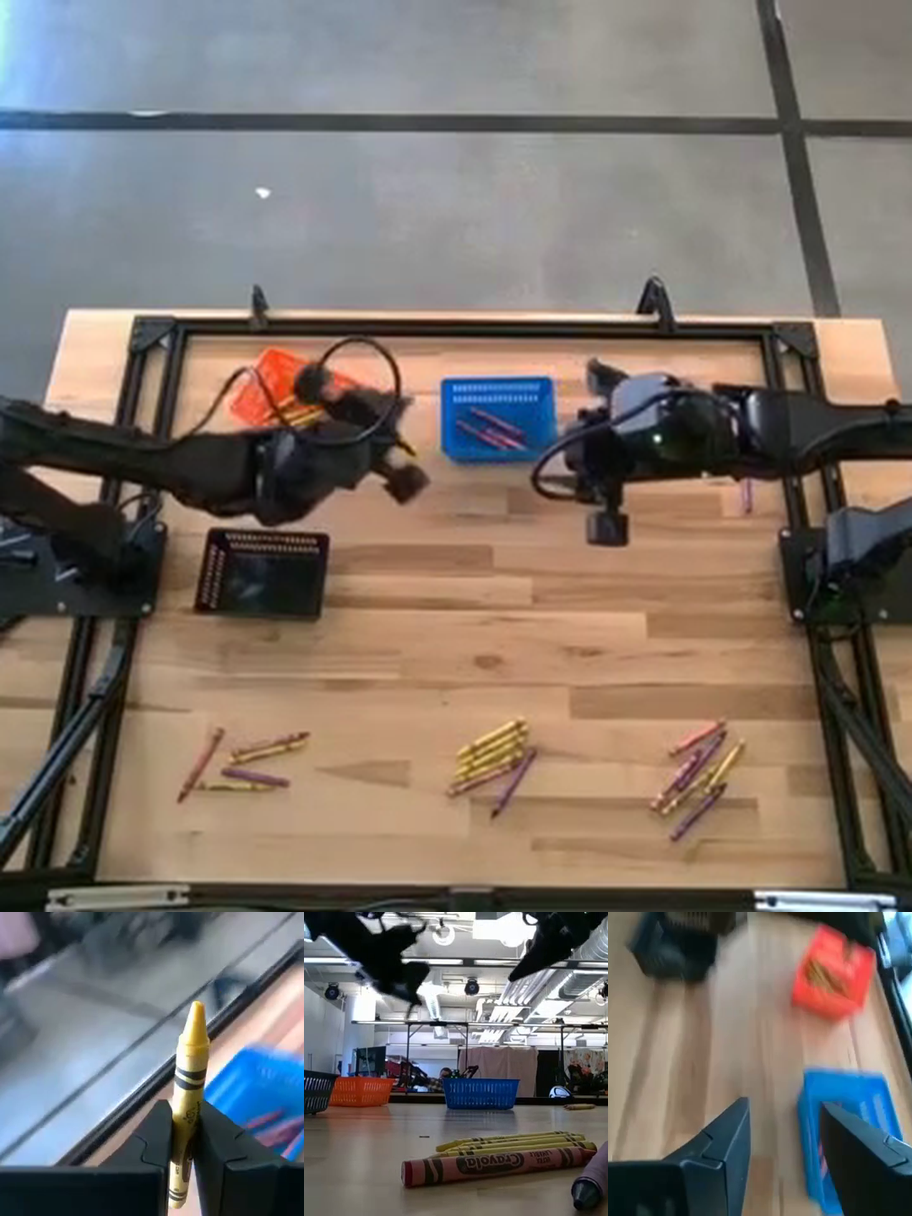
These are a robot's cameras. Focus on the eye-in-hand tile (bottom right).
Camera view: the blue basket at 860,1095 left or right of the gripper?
Right
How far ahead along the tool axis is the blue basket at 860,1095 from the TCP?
23.6 cm
